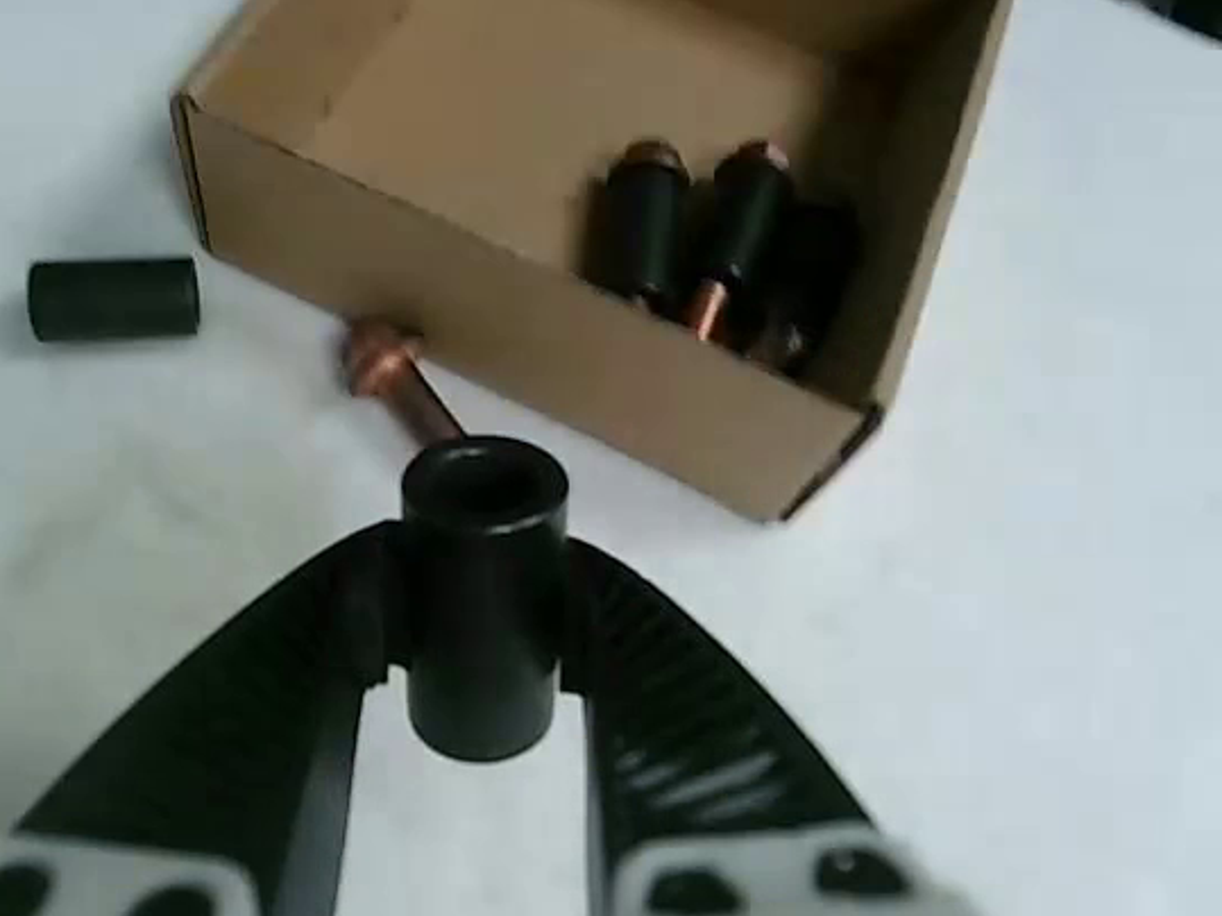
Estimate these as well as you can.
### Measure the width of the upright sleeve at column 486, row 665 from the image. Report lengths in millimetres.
20 millimetres

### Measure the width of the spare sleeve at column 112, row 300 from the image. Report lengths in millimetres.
18 millimetres

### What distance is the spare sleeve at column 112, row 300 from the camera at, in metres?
0.226 metres

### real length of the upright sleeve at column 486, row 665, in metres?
0.044 metres

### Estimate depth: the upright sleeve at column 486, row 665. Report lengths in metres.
0.129 metres

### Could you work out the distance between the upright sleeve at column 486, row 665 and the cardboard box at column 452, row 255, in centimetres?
10.4 centimetres

